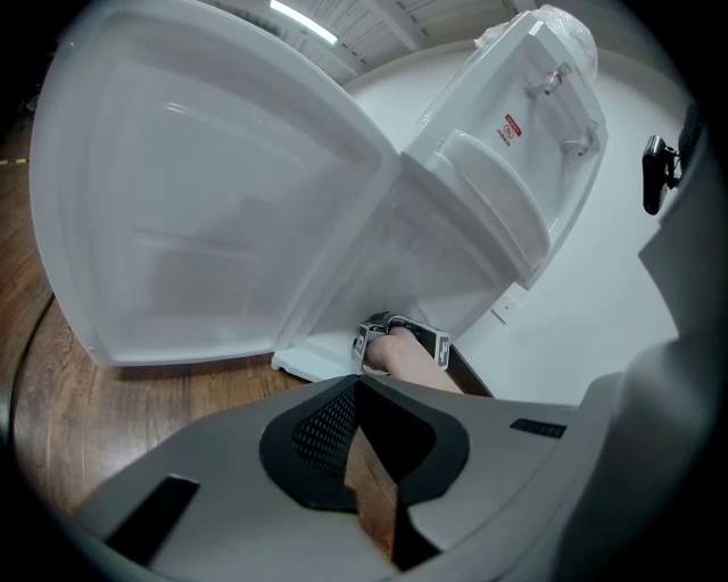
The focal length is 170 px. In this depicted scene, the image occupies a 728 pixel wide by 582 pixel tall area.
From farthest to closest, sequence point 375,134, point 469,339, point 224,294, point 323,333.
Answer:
point 469,339 > point 323,333 > point 224,294 > point 375,134

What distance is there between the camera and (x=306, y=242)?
0.637ft

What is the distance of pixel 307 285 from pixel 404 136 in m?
0.21

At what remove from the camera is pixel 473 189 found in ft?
0.50

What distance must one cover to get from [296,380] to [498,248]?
0.42 m

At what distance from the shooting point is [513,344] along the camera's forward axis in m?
0.55

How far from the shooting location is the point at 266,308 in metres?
0.23

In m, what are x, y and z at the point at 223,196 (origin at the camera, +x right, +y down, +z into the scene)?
(-0.126, -0.085, 0.121)

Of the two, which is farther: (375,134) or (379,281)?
(379,281)

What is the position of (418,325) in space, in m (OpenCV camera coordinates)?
(0.097, 0.064, 0.283)

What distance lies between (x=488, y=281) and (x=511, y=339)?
21.06 inches

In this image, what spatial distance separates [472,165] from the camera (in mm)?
136

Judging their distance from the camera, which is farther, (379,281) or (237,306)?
(379,281)

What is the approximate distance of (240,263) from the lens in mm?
174

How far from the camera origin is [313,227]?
0.609 feet

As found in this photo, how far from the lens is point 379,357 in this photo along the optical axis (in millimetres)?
236

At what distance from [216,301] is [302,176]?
18.6 cm

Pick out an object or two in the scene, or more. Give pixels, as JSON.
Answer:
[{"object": "open door", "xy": [192, 205]}]
